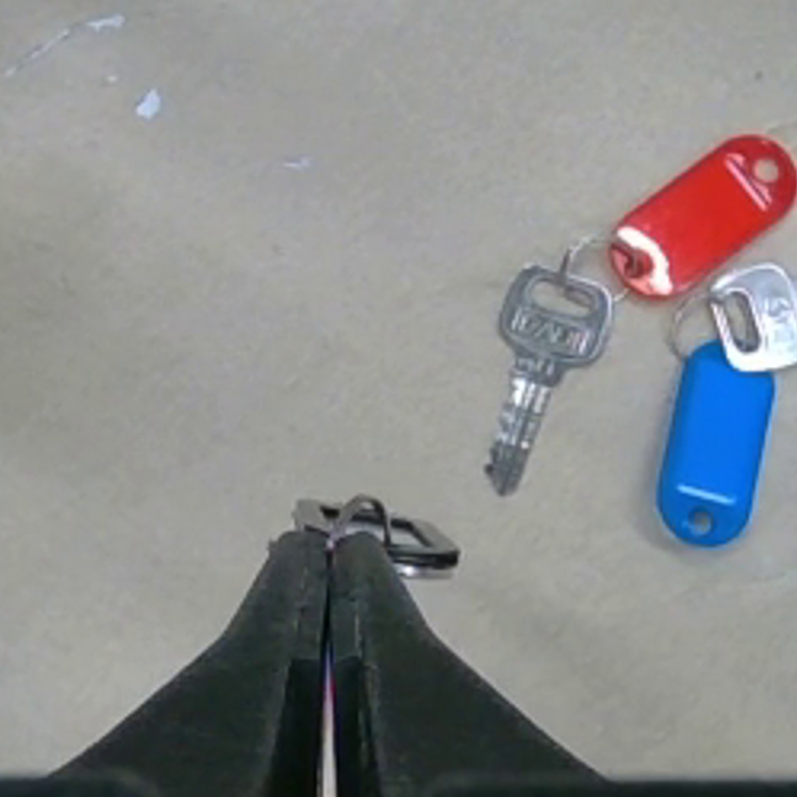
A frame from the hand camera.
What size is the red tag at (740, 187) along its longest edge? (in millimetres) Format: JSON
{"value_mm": 49}
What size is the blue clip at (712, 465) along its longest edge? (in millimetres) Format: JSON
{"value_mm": 42}
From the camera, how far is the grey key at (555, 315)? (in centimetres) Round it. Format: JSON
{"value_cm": 29}
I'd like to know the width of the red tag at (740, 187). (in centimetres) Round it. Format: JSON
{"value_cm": 2}
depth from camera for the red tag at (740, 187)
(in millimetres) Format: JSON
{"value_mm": 289}
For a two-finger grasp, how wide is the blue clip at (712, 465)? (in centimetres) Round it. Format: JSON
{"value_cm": 2}
